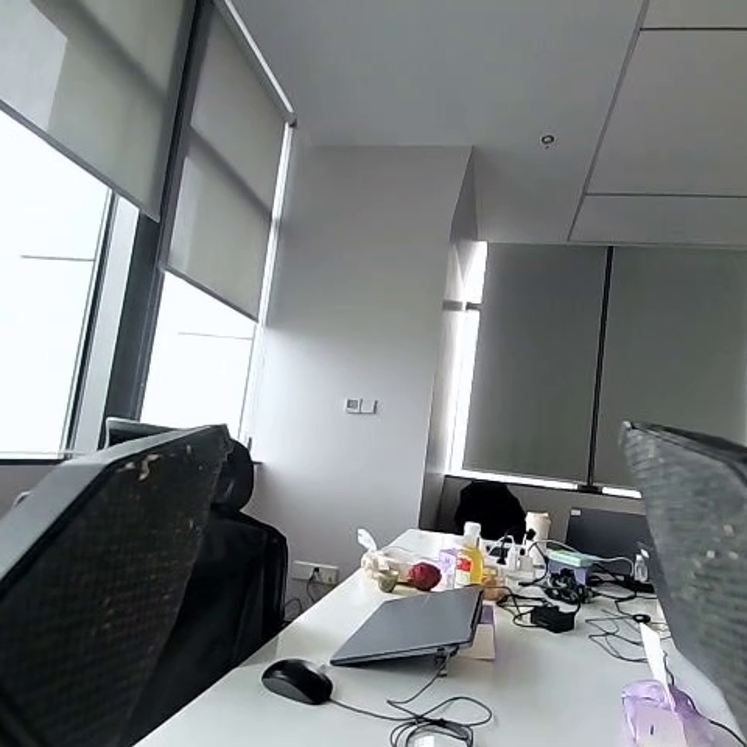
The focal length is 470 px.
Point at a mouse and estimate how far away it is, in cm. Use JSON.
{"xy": [291, 677], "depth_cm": 66.4}
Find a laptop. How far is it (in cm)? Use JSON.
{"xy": [433, 623], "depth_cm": 85.3}
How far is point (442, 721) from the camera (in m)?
0.64
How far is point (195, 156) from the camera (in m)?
1.98
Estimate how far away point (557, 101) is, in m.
2.12
